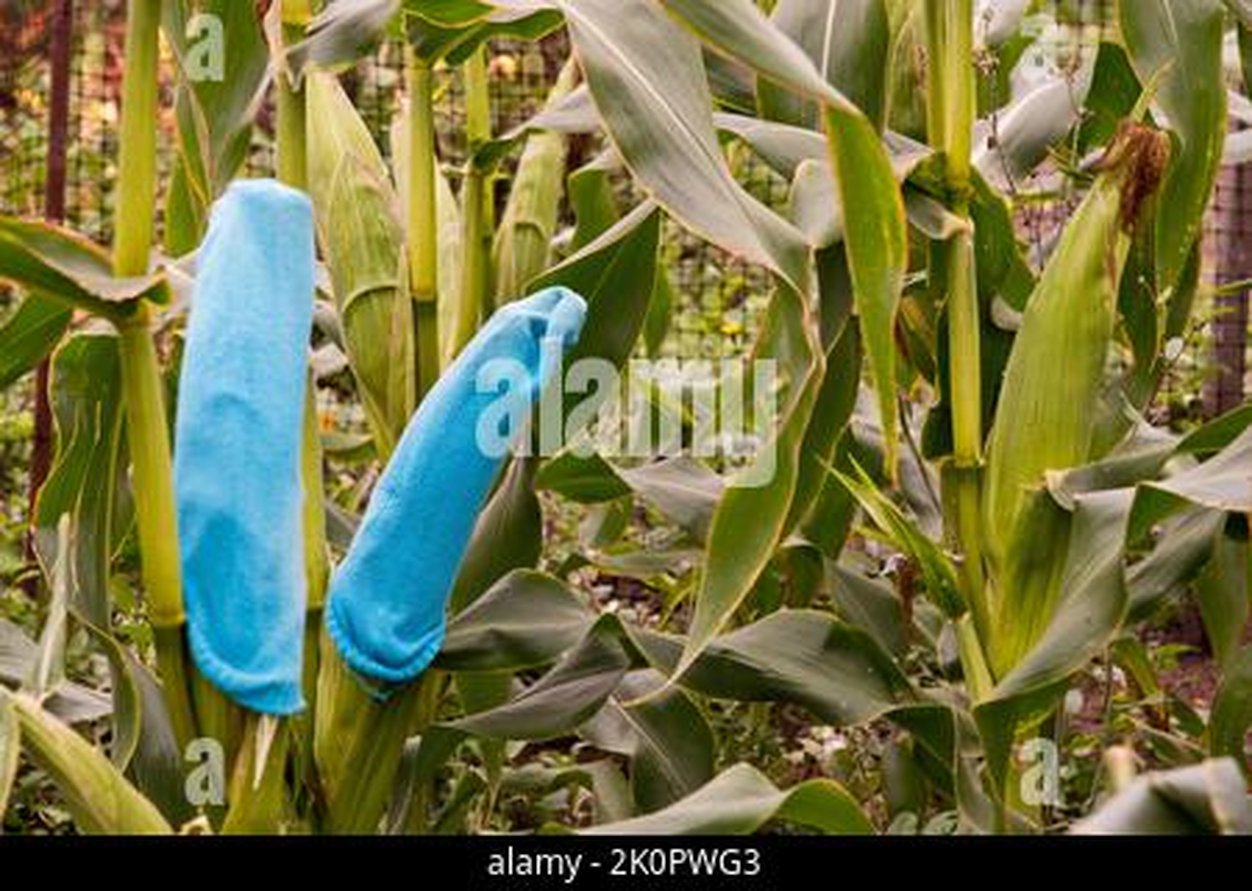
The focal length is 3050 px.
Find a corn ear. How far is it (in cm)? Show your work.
Location: (1055, 391)
Edge pixels: (994, 669), (1128, 123)
Size in pixels = √((1128 - 994)² + (669 - 123)²) = 562 px
True size ≈ 27.0 cm
Depth = focal length × true size / size in pixels = 3050 × 27.0 / 562 = 146.5 cm
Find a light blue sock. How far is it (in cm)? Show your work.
Location: (249, 444)
Edge pixels: (243, 700), (254, 182)
Size in pixels = √((254 - 243)² + (700 - 182)²) = 518 px
True size ≈ 23.1 cm
Depth = focal length × true size / size in pixels = 3050 × 23.1 / 518 = 136.0 cm
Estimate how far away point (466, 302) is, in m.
1.619
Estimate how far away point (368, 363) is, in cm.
156.8
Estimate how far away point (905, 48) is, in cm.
160.3
